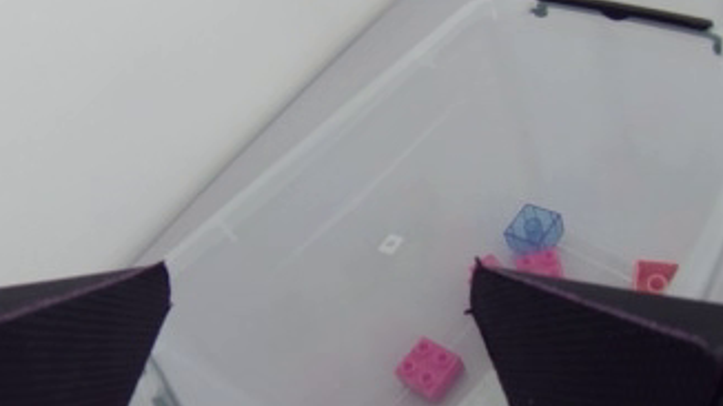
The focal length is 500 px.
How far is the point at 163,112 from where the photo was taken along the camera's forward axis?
0.520 meters

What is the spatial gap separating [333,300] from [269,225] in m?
0.065

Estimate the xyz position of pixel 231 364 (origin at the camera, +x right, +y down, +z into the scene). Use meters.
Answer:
(-0.064, 0.084, 0.241)

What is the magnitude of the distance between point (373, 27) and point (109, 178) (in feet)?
1.411

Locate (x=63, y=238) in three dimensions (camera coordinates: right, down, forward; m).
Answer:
(-0.314, 0.045, 0.467)

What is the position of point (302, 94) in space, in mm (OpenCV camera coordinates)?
(-77, -143, 647)

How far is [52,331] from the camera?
0.195ft

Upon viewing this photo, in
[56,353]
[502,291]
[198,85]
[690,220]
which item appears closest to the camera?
[56,353]

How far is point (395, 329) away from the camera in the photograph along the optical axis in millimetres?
330

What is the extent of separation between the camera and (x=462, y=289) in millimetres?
367

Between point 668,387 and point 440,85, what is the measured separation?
24.4 cm

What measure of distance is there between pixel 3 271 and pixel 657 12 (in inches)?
22.94

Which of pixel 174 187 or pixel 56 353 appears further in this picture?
pixel 174 187

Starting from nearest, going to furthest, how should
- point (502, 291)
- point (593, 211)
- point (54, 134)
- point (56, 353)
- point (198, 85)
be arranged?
point (56, 353)
point (502, 291)
point (593, 211)
point (54, 134)
point (198, 85)

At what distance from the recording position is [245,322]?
0.241m

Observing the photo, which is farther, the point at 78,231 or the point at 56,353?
the point at 78,231

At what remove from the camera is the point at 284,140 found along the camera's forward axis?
0.583 metres

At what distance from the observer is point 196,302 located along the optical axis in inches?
8.72

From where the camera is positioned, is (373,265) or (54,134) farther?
(54,134)

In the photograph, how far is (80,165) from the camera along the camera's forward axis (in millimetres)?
464

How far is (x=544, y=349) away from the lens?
8.0cm

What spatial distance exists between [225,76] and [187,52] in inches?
2.34

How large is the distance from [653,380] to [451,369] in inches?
10.47
